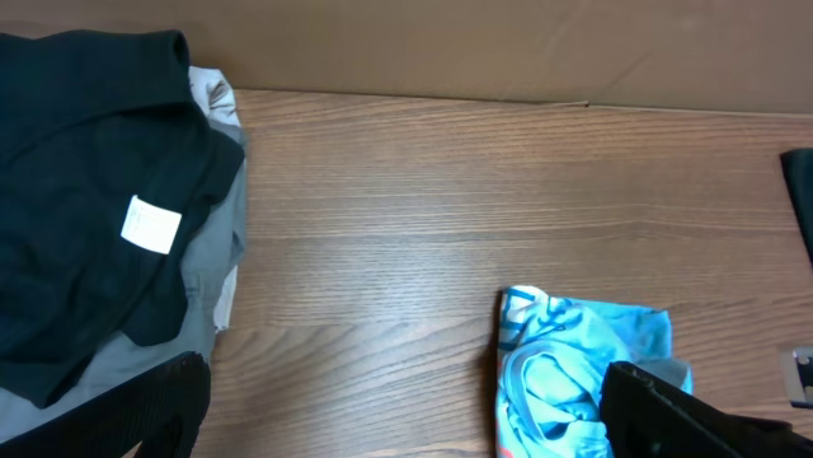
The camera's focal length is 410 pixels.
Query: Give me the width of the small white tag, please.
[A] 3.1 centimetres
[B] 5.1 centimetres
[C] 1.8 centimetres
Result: [A]
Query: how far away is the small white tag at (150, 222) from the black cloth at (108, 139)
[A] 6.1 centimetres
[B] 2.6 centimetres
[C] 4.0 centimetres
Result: [A]
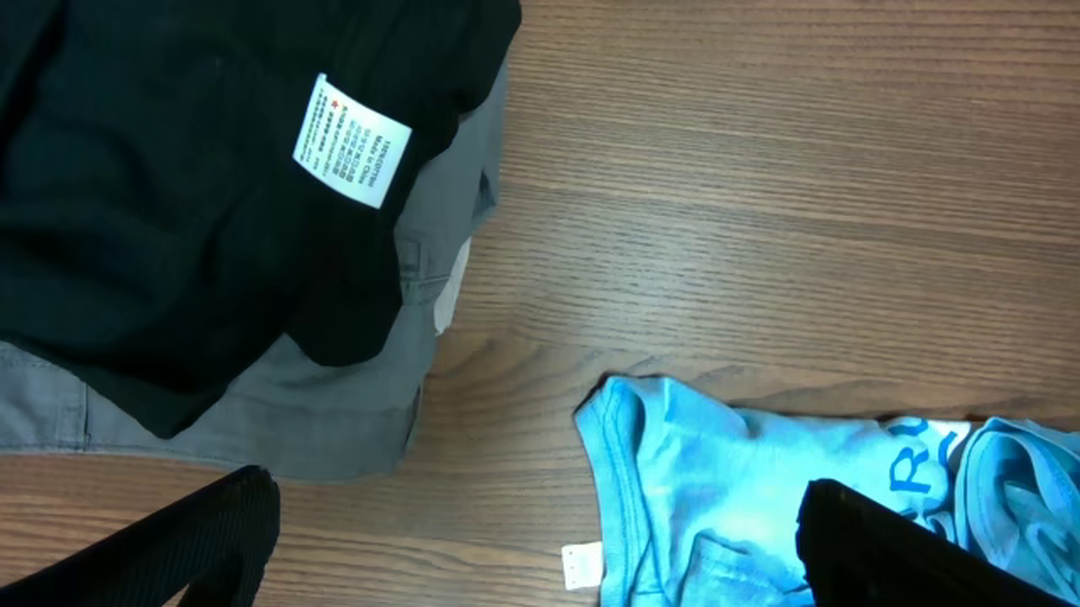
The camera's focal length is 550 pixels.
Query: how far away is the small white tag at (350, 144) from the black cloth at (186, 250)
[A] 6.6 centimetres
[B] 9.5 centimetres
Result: [A]
